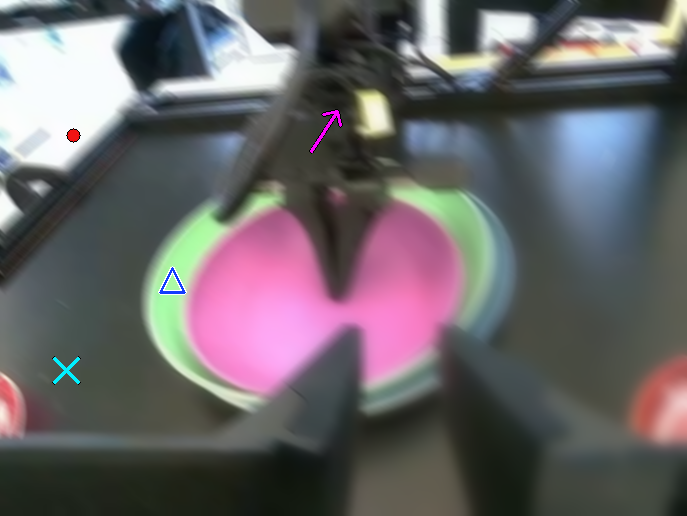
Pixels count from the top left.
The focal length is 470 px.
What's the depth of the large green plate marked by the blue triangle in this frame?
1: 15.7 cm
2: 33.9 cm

2

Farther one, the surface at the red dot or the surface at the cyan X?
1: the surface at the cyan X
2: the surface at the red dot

2

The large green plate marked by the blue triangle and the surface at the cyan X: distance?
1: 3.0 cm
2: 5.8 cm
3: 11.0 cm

3

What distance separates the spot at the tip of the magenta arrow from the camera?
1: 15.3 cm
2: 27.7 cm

2

